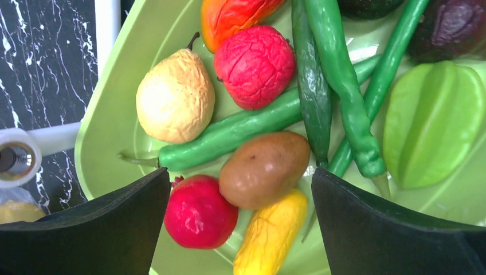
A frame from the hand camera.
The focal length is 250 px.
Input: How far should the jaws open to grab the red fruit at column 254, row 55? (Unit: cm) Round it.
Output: I'd estimate 6 centimetres.
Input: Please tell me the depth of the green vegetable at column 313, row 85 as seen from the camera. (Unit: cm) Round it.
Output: 20 centimetres or so.
